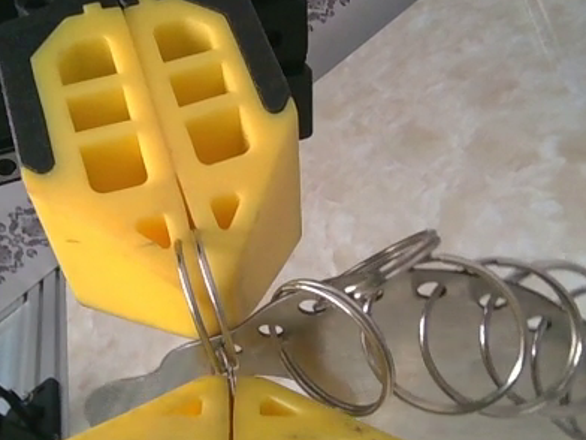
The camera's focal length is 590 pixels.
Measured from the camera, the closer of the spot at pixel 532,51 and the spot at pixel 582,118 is the spot at pixel 582,118.
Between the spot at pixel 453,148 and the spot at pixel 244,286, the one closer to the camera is the spot at pixel 244,286.
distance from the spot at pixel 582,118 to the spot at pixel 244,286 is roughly 45cm
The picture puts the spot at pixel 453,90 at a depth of 58cm.
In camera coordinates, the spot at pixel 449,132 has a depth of 55cm.
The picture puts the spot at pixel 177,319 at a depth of 10cm.
